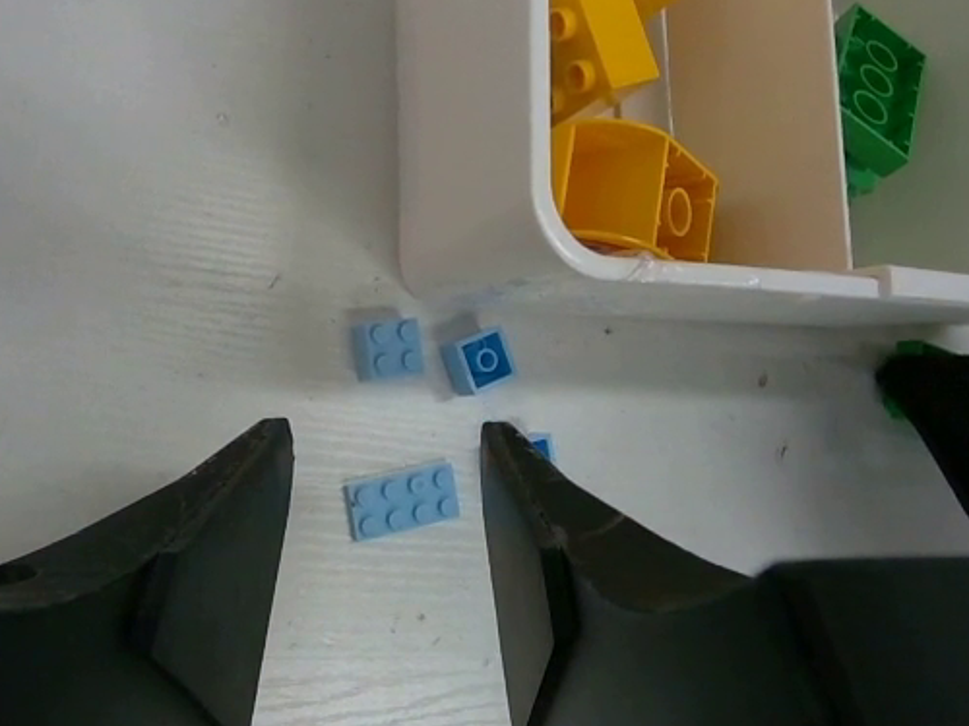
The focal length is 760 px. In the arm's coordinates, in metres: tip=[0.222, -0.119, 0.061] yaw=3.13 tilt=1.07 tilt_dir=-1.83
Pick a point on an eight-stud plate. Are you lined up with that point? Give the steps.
Eight-stud plate: pixel (402, 498)
Going straight down, the gripper lands at: (313, 439)
Gap right in the picture ≈ 0.025 m
Gap up in the picture ≈ -0.017 m
Picture right, in the arm's axes = (cos(yaw), sin(yaw)) = (cos(3.13), sin(3.13)) = (-1.000, 0.012)
Picture up, in the arm's axes = (-sin(yaw), cos(yaw)) = (-0.012, -1.000)
Move = gap right × picture right + gap up × picture up = 0.025 × (-1.000, 0.012) + (-0.017) × (-0.012, -1.000) = (-0.025, 0.017) m
New position = tip + move = (0.222, -0.119) + (-0.025, 0.017) = (0.197, -0.102) m
Distance to move = √((-0.025)² + 0.017²) = 0.030 m
Lined up (within 0.02 m)? 0.030 ≥ 0.02, so no
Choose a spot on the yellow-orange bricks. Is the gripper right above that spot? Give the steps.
Yellow-orange bricks: pixel (603, 12)
Going straight down, the gripper lands at: (313, 439)
Gap right in the picture ≈ 0.073 m
Gap up in the picture ≈ 0.120 m
Picture right, in the arm's axes = (cos(yaw), sin(yaw)) = (cos(3.13), sin(3.13)) = (-1.000, 0.012)
Picture up, in the arm's axes = (-sin(yaw), cos(yaw)) = (-0.012, -1.000)
Move = gap right × picture right + gap up × picture up = 0.073 × (-1.000, 0.012) + 0.120 × (-0.012, -1.000) = (-0.074, -0.119) m
New position = tip + move = (0.222, -0.119) + (-0.074, -0.119) = (0.148, -0.238) m
Distance to move = √((-0.074)² + (-0.119)²) = 0.140 m
Lined up (within 0.02 m)? 0.140 ≥ 0.02, so no
